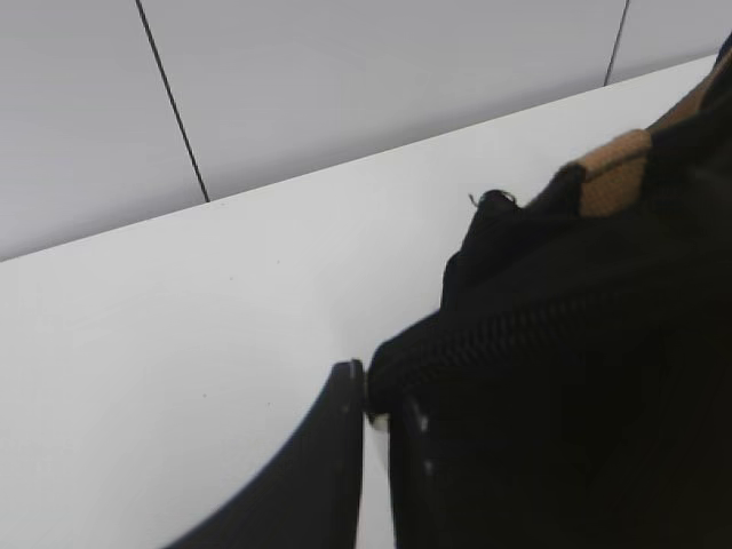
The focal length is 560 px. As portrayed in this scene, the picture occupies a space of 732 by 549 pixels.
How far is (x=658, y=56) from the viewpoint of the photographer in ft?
1.859

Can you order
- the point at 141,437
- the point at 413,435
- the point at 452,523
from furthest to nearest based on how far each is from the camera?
the point at 141,437 → the point at 413,435 → the point at 452,523

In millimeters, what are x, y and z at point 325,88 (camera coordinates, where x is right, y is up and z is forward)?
(-32, 131, 441)

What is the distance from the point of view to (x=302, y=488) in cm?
7.3

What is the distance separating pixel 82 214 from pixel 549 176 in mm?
357

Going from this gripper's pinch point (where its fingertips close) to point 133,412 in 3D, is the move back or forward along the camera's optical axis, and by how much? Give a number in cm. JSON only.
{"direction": "forward", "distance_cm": 19.7}

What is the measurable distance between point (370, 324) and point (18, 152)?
10.27 inches

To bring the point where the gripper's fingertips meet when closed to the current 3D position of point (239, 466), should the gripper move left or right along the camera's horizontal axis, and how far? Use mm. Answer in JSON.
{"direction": "left", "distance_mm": 67}

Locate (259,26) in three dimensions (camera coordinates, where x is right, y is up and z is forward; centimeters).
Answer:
(-7.3, 15.7, 38.8)

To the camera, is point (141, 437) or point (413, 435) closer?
point (413, 435)

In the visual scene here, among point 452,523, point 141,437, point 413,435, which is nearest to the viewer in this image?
point 452,523

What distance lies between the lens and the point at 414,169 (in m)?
0.454

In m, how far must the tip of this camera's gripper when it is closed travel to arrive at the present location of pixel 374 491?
0.181

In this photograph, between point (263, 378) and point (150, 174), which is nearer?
point (263, 378)

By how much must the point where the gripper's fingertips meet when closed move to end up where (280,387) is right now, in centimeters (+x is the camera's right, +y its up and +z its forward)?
(-5.1, -4.3, 20.1)

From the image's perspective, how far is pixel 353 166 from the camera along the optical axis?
1.510 feet

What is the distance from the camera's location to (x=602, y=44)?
1.727ft

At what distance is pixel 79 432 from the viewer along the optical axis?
1.020 ft

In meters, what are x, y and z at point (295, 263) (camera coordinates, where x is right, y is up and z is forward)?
(-0.049, -0.005, 0.387)

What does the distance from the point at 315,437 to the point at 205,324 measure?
28.6cm

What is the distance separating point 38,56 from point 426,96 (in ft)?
0.945

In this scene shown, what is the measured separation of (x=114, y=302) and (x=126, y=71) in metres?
0.152

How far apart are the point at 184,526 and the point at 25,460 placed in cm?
10.1

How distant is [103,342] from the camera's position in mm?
352

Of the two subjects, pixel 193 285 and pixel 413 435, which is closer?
pixel 413 435

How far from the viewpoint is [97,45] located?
354mm

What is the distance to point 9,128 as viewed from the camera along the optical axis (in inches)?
14.40
